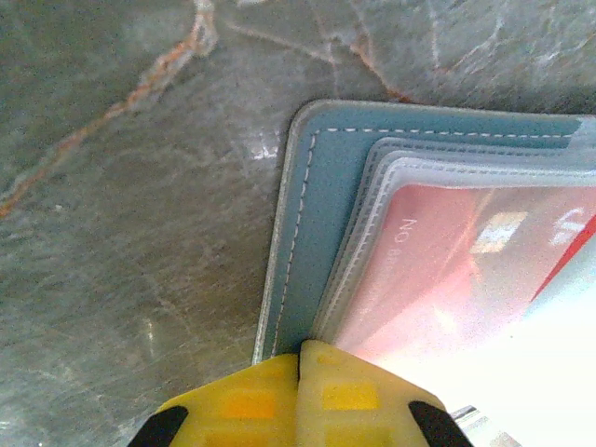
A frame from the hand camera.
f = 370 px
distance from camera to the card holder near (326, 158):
6.0 centimeters.
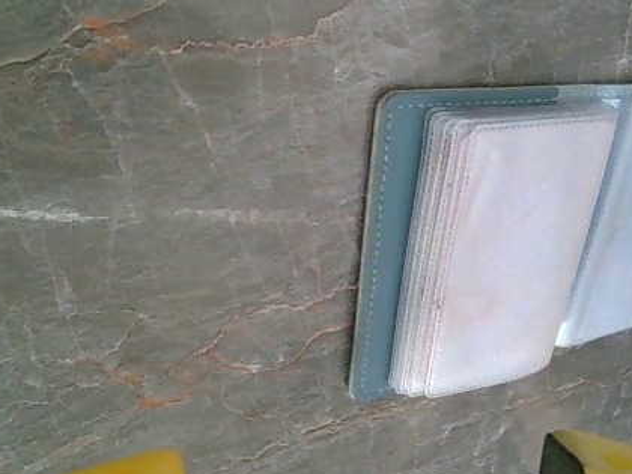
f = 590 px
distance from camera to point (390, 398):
21.4 centimeters.
